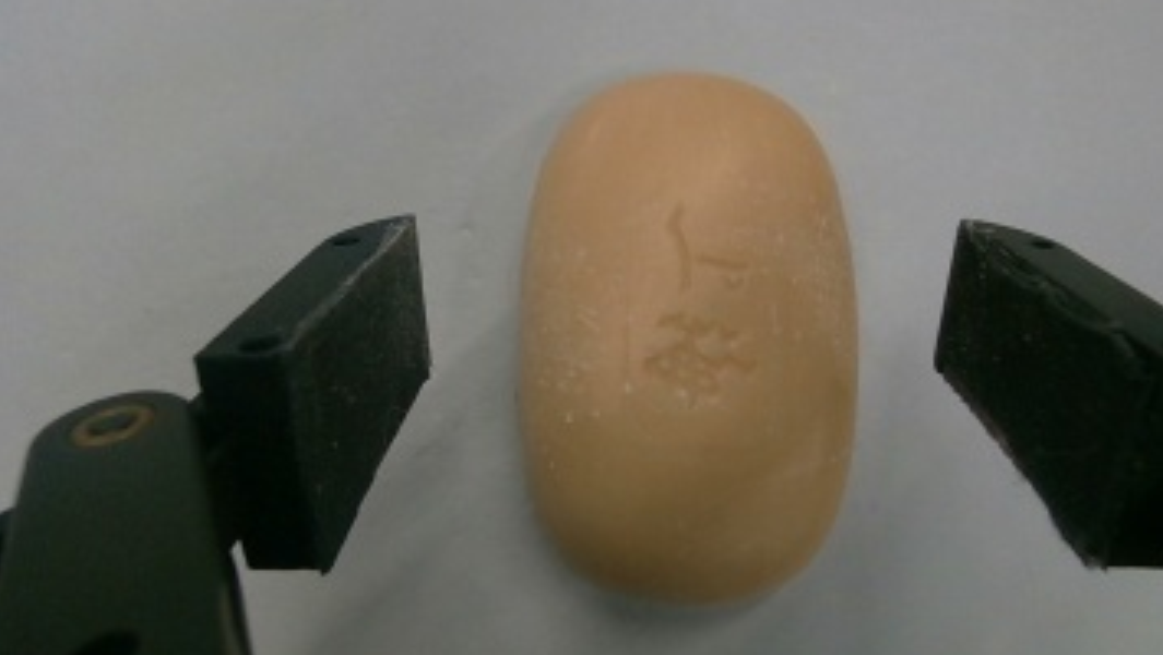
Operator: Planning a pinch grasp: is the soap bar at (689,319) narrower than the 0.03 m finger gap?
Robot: Nope.
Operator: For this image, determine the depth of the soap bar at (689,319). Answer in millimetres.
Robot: 114 mm.
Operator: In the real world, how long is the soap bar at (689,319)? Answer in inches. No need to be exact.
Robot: My estimate is 4 in.
